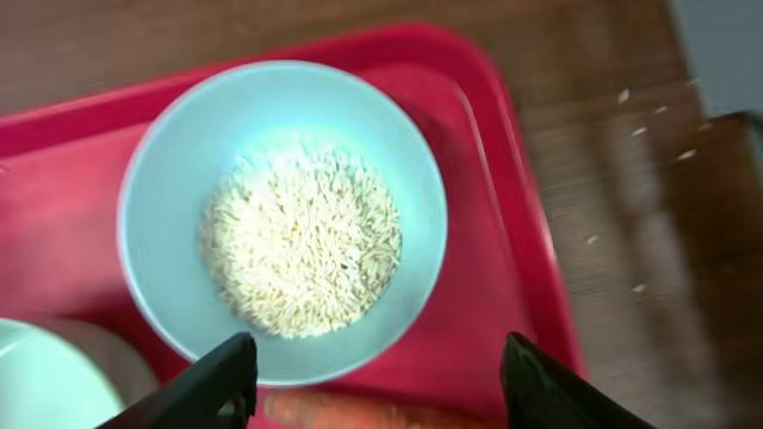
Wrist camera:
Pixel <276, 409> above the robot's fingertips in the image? no
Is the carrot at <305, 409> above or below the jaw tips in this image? below
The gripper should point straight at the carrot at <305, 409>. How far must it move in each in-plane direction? 3.3 centimetres to the left, 7.8 centimetres down
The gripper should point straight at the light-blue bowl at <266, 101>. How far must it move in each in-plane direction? 4.6 centimetres to the left, 4.4 centimetres up
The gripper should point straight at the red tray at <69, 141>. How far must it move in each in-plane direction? 14.9 centimetres to the left, 2.3 centimetres up
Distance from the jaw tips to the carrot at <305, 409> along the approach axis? 4.3 centimetres
